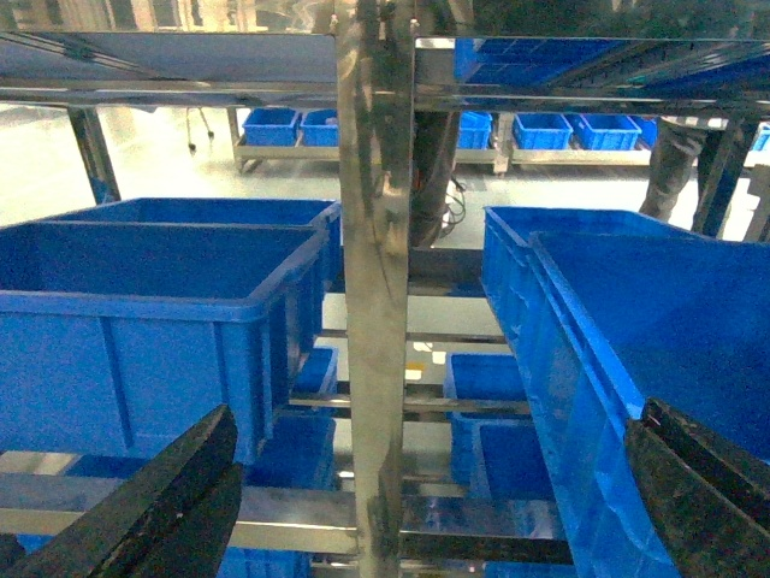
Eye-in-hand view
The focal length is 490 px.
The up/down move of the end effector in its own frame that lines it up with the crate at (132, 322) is 16 cm down.
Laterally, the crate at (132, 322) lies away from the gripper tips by 23 cm left.
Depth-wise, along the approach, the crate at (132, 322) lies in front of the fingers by 28 cm.
